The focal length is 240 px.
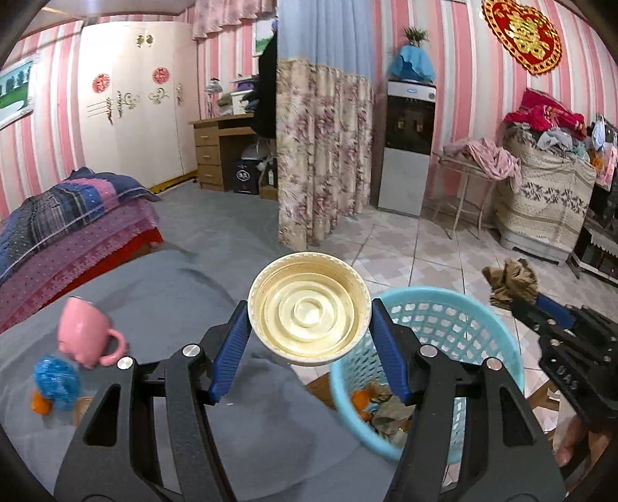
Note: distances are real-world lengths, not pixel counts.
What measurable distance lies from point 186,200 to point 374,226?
1.72 metres

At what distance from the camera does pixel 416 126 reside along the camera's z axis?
56.05 inches

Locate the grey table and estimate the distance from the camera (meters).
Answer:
(174, 286), 0.320 meters

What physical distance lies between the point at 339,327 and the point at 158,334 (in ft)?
0.85

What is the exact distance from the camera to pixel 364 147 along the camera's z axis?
4.531 feet

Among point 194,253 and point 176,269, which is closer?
point 176,269

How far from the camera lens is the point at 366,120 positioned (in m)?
1.29

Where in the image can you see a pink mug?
[83, 334]

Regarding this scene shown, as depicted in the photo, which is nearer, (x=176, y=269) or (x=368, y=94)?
(x=176, y=269)

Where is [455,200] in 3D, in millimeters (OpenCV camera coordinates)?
(1142, -347, 1584)

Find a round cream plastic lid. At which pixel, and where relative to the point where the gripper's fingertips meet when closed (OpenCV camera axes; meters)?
[308, 308], offset (0.000, -0.004, -0.016)

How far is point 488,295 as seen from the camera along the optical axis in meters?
0.96

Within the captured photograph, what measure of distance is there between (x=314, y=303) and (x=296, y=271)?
20 millimetres

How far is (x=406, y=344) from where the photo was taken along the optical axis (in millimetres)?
76

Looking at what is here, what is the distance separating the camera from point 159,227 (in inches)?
63.19

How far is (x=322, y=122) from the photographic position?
3.275 ft

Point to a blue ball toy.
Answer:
(54,380)

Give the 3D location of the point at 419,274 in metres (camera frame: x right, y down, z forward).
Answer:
(0.566, 0.149, 1.131)

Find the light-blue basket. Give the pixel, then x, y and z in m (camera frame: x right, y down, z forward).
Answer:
(479,324), at (0.251, 0.117, 0.271)

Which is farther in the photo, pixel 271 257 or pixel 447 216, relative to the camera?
pixel 447 216

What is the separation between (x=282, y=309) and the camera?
0.362 feet

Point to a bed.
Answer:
(70, 228)

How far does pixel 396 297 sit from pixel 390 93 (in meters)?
1.62
